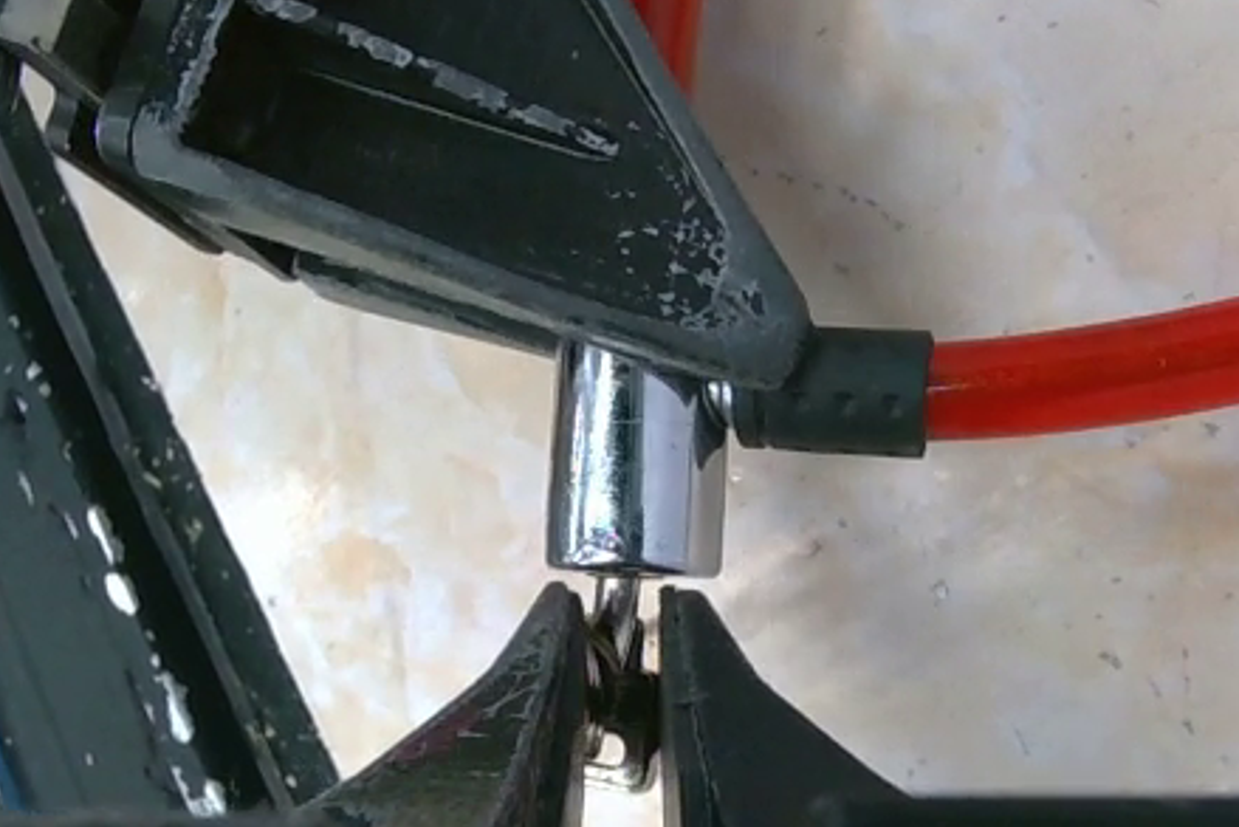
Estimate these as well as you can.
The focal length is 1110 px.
Can I get the width of the polished chrome cylinder seen at 636,436?
=> around 2.2 centimetres
